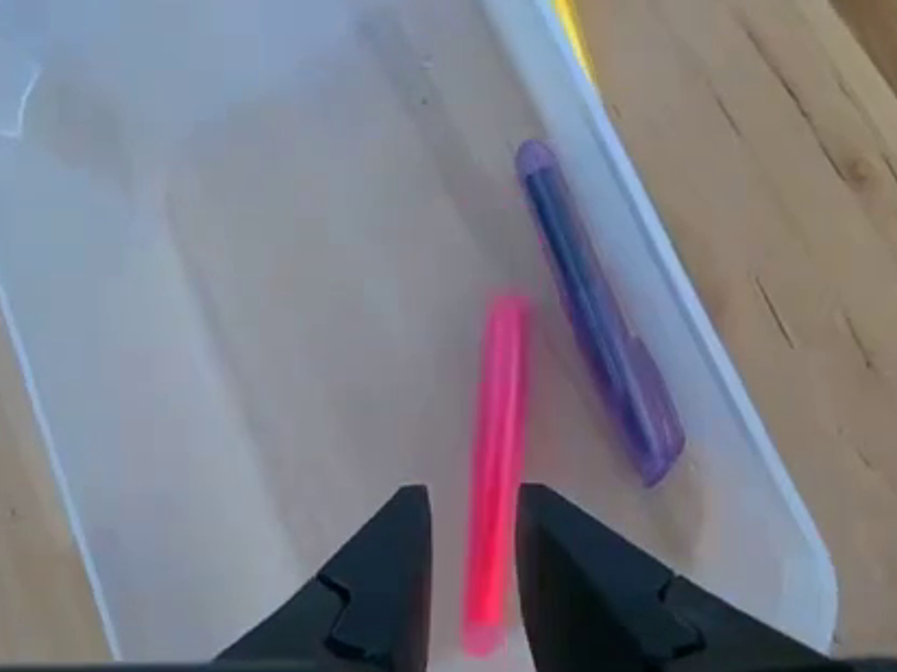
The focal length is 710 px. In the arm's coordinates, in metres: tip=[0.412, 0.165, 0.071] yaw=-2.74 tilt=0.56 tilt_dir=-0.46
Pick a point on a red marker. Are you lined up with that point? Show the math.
Red marker: at (497, 457)
Where the gripper would land: (563, 484)
Offset right in the image ~ -0.016 m
Offset up in the image ~ 0.007 m
Image right, in the arm's axes = (cos(yaw), sin(yaw)) = (cos(-2.74), sin(-2.74)) = (-0.920, -0.391)
Image up, in the arm's axes = (-sin(yaw), cos(yaw)) = (0.391, -0.920)
Move = offset right * image right + offset up * image up = -0.016 * (-0.920, -0.391) + 0.007 * (0.391, -0.920) = (0.017, 0.000) m
New position = tip + move = (0.412, 0.165) + (0.017, 0.000) = (0.429, 0.165) m
Length of the move = sqrt(0.017**2 + 0.000**2) = 0.017 m
Lined up (within 0.02 m)? 0.017 < 0.02, so yes
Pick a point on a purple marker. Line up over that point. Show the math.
Purple marker: at (623, 368)
Where the gripper would land: (563, 484)
Offset right in the image ~ 0.015 m
Offset up in the image ~ 0.028 m
Image right, in the arm's axes = (cos(yaw), sin(yaw)) = (cos(-2.74), sin(-2.74)) = (-0.920, -0.391)
Image up, in the arm's axes = (-sin(yaw), cos(yaw)) = (0.391, -0.920)
Move = offset right * image right + offset up * image up = 0.015 * (-0.920, -0.391) + 0.028 * (0.391, -0.920) = (-0.003, -0.032) m
New position = tip + move = (0.412, 0.165) + (-0.003, -0.032) = (0.409, 0.133) m
Length of the move = sqrt((-0.003)**2 + (-0.032)**2) = 0.032 m
Already lined up (within 0.02 m)? 0.032 >= 0.02, so no
